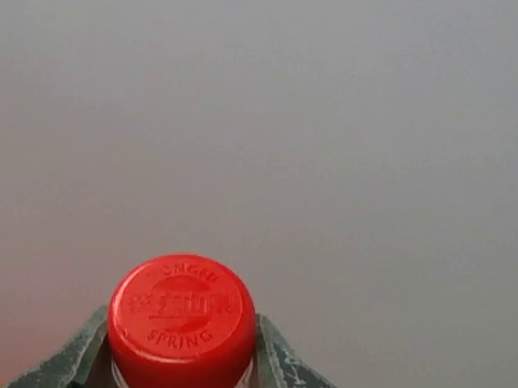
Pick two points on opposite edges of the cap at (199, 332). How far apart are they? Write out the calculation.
True span ≈ 3.0 cm
Edges: (108, 332), (254, 332)
Span in pixels = 254 - 108 = 146 px
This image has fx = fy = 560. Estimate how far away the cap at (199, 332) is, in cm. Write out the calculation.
Depth = focal length * true span / span in pixels = 560 * 3.0 / 146 = 11.5 cm
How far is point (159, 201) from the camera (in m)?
0.492
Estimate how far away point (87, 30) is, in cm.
42.5
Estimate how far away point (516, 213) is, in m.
0.538
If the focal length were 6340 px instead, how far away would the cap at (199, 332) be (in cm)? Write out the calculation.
Depth = focal length * true span / span in pixels = 6340 * 3.0 / 146 = 130.3 cm
